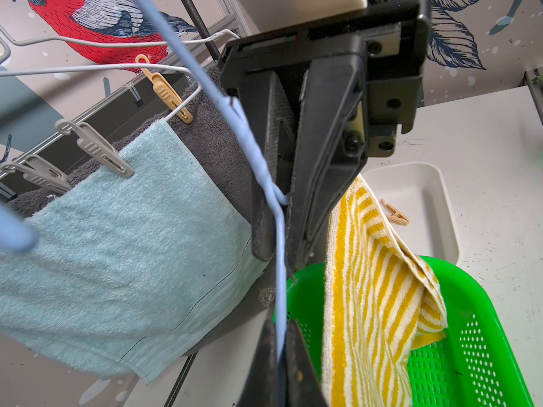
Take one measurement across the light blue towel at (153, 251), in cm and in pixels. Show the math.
Actual size ≈ 30.5 cm
Edges: (21, 342), (227, 200)
Apparent size = sqrt((227 - 21)^2 + (342 - 200)^2) = 250 px
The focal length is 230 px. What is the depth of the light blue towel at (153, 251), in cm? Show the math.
Distance = focal length * actual size / apparent size = 230 * 30.5 / 250 = 28.1 cm
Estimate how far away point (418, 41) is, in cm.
9.2
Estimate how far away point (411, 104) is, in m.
0.12
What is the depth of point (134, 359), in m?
0.37
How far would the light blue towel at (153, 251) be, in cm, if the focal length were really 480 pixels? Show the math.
Distance = focal length * actual size / apparent size = 480 * 30.5 / 250 = 58.6 cm
